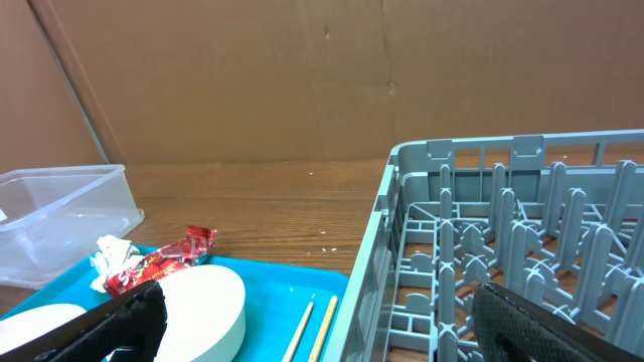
Along the approach axis only, how far from the fingertips to the teal tray at (283, 286), in meters? A rough figure will do. Leave out the unit.

0.21

Say the depth of the white tissue at (117, 256). (Unit: meters) A rough figure will do. Leave out the unit.

0.41

do i go right to grab the white tissue at (117, 256)? (yes/no)

no

